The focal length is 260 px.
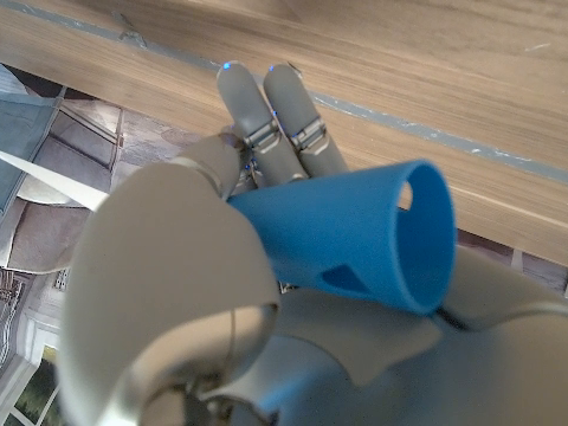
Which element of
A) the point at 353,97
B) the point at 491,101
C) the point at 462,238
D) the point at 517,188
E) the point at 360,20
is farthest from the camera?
the point at 462,238

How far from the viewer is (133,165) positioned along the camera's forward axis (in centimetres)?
54.4

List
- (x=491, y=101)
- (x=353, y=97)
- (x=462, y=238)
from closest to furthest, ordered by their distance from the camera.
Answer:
1. (x=491, y=101)
2. (x=353, y=97)
3. (x=462, y=238)

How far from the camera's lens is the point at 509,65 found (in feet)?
0.53

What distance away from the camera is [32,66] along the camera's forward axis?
46.9 cm

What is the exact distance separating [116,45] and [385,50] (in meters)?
0.29

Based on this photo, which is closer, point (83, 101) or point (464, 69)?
point (464, 69)

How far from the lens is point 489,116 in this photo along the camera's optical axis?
206 millimetres

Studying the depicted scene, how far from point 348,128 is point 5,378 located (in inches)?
33.25

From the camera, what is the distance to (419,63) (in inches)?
7.02

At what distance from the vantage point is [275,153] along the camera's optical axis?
11.7cm

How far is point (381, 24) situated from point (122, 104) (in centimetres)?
51.9

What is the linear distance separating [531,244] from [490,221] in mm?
94

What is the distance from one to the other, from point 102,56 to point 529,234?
618 millimetres

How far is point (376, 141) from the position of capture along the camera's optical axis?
0.29 meters

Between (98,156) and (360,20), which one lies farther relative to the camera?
(98,156)

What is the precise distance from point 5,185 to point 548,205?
3.060 ft

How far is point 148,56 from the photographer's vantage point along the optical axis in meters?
0.28

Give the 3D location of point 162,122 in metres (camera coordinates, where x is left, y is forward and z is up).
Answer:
(0.252, 0.520, 0.171)

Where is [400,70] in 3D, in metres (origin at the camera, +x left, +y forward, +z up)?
(-0.076, 0.189, 0.087)

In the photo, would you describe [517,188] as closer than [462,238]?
Yes

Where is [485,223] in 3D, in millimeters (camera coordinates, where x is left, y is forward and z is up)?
(-290, 423, -14)

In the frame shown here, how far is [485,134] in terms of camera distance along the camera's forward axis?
0.23 metres
